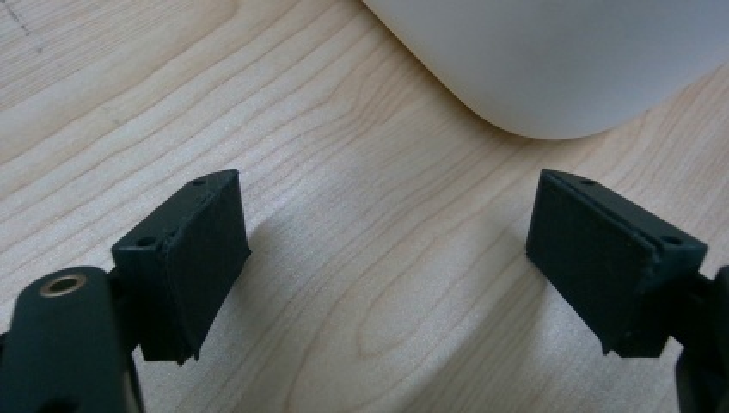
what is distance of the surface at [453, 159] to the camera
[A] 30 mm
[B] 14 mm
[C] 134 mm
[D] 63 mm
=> C
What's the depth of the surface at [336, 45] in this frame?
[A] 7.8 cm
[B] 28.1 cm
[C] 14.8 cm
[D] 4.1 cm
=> C
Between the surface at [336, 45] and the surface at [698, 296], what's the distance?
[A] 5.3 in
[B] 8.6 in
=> A
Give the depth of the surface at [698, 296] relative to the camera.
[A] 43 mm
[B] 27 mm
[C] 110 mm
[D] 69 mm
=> D
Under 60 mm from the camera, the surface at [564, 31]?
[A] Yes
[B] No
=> B
